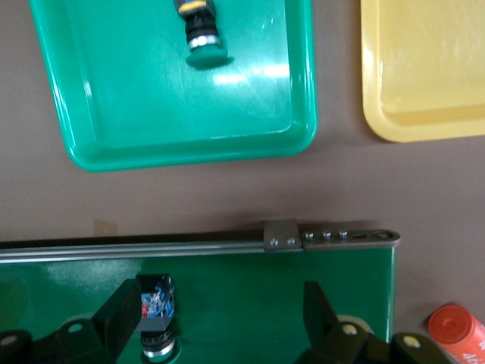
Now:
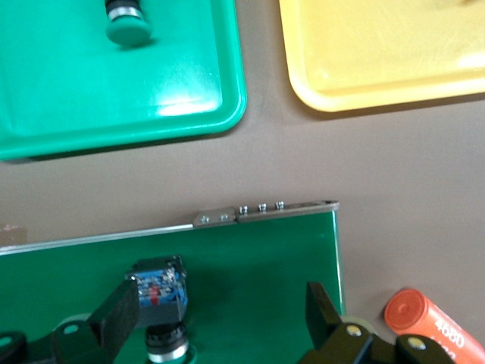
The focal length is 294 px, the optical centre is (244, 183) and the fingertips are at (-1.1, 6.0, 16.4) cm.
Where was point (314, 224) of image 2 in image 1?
[373, 257]
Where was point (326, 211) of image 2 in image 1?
[387, 247]
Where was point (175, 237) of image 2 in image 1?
[248, 257]
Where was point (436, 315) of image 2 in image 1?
[482, 336]
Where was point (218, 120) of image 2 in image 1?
[289, 145]
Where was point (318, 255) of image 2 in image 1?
[374, 284]
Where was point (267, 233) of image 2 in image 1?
[330, 262]
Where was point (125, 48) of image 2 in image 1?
[201, 68]
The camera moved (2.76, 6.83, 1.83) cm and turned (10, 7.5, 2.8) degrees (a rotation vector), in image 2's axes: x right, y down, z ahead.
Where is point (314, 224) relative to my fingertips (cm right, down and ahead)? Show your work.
Same point in image 1: (373, 257)
Lens distortion: small
With the camera's turn undone = (373, 257) rotated by (-10, -7.5, -2.8) degrees = (340, 304)
Shift in y = 304 − 224 = 80 px
Pixels from centre = 304 − 183 = 121 px
Depth = (focal length × move down − pixels from centre × move ahead) / shift = (294 × 6.83 − 121 × 1.83) / 80 = (2008.02 − 221.43) / 80 = 1786.59 / 80 = 22.3 cm
Right of the camera = (x − centre x) × depth / focal length = (314 − 244) × 22.3 / 294 = 5.3 cm
Down from the camera = (y − centre y) × depth / focal length = (224 − 183) × 22.3 / 294 = 3.1 cm
From the fingertips = (right, down, depth) − fingertips = (5.3, 3.1, 22.3) − (-1.1, 6.0, 16.4) = (6.4, -2.9, 5.9) cm
Between the fingers? no
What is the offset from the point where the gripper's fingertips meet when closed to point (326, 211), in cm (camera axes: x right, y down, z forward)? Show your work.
Same point in image 1: (387, 247)
Lens distortion: small
With the camera's turn undone = (387, 247) rotated by (-10, -7.5, -2.8) degrees = (352, 292)
Shift in y = 292 − 211 = 81 px
Pixels from centre = 292 − 183 = 109 px
Depth = (focal length × move down − pixels from centre × move ahead) / shift = (294 × 6.83 − 109 × 1.83) / 81 = (2008.02 − 199.47) / 81 = 1808.55 / 81 = 22.3 cm
Right of the camera = (x − centre x) × depth / focal length = (326 − 244) × 22.3 / 294 = 6.2 cm
Down from the camera = (y − centre y) × depth / focal length = (211 − 183) × 22.3 / 294 = 2.1 cm
From the fingertips = (right, down, depth) − fingertips = (6.2, 2.1, 22.3) − (-1.1, 6.0, 16.4) = (7.3, -3.9, 5.9) cm
Between the fingers? no
